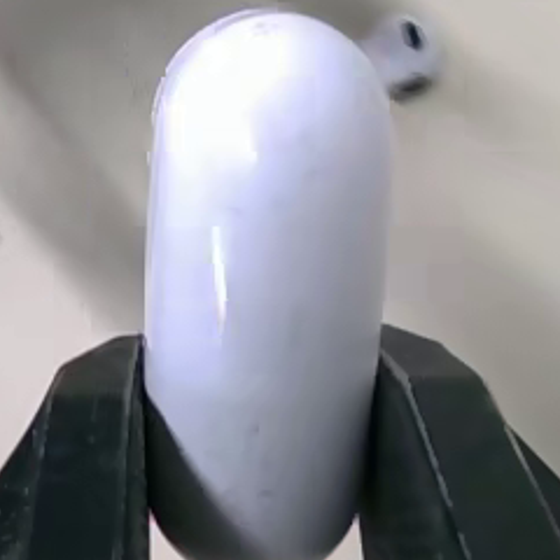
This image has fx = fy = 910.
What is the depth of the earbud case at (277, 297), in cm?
7.8
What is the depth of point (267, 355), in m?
0.074
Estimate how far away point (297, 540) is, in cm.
7.7
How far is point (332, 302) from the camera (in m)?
0.075
